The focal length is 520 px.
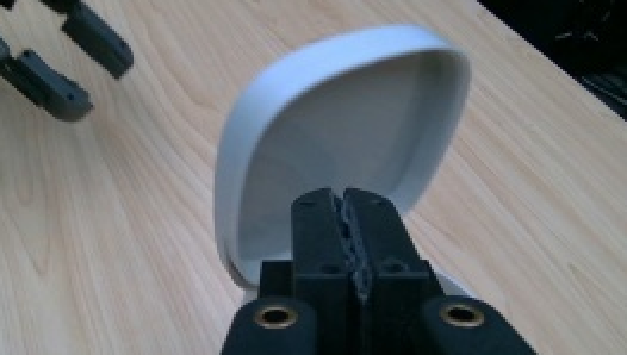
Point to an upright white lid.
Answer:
(351, 113)

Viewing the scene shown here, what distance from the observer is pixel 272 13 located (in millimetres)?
474

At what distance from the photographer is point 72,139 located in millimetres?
322

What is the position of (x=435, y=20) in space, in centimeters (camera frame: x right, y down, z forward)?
(12.0, -15.6, 52.4)

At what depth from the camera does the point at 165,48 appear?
0.405 meters

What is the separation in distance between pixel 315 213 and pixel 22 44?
364 mm

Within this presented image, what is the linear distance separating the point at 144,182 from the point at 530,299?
0.241 meters

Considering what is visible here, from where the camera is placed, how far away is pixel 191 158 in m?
0.333

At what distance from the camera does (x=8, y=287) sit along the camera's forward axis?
0.812 ft

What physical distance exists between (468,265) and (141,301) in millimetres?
190

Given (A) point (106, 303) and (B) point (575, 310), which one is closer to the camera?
(A) point (106, 303)

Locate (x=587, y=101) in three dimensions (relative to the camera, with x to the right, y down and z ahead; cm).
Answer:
(24.6, -6.8, 47.6)

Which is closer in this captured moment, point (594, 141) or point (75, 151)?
point (75, 151)

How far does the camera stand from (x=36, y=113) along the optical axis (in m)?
0.331

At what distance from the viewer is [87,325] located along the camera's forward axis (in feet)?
0.797

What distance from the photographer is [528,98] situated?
0.460m

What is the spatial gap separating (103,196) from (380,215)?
243 millimetres

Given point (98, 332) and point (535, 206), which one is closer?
point (98, 332)
